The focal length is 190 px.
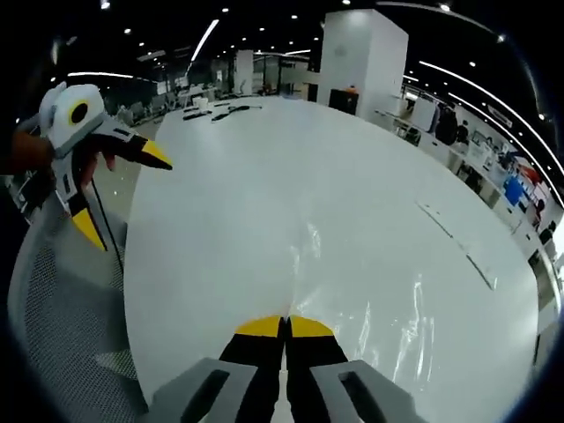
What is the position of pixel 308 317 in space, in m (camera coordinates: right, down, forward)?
(0.029, 0.100, 0.185)

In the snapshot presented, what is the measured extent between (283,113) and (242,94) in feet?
18.498

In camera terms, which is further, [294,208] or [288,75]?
[288,75]

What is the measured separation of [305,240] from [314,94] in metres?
3.216

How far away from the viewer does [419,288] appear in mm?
209

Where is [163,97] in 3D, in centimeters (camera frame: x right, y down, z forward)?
(-330.2, -359.2, 341.1)

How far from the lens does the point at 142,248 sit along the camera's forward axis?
0.223 metres

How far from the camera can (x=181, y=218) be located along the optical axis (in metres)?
0.273

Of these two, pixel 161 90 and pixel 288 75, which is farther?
pixel 288 75

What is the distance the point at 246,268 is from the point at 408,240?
277 millimetres

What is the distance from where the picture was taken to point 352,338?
167mm

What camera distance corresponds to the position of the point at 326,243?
0.260 meters

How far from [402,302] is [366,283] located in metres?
0.062

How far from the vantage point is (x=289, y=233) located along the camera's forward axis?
0.270m

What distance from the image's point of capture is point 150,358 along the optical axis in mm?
124

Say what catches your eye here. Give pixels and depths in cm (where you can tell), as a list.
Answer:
- bag (361,304): 19.7 cm
- chair (62,308)

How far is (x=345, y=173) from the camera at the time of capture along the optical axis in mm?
418

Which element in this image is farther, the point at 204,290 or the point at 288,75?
the point at 288,75
